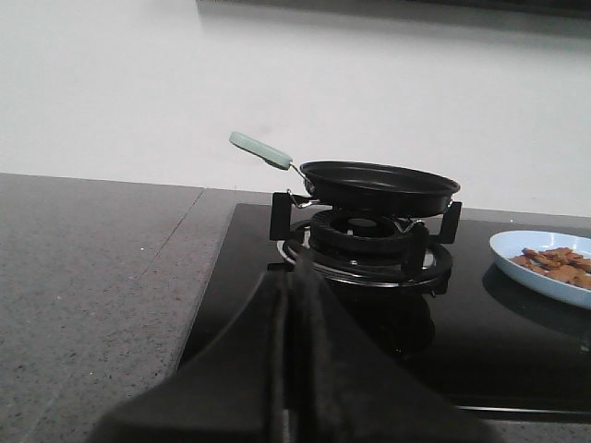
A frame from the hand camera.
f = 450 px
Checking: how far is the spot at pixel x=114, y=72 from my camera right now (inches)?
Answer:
The z-distance from the camera to the spot at pixel x=114, y=72 is 27.4in.
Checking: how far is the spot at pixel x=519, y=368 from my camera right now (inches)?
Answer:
The z-distance from the camera to the spot at pixel x=519, y=368 is 12.0in.
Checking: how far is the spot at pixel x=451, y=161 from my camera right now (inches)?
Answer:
The z-distance from the camera to the spot at pixel x=451, y=161 is 29.7in.
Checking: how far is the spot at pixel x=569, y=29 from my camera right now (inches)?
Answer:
The z-distance from the camera to the spot at pixel x=569, y=29 is 27.4in.
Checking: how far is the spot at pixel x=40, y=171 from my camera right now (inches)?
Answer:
The z-distance from the camera to the spot at pixel x=40, y=171 is 29.0in.
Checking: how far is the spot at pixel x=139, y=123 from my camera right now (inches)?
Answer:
The z-distance from the camera to the spot at pixel x=139, y=123 is 28.4in.
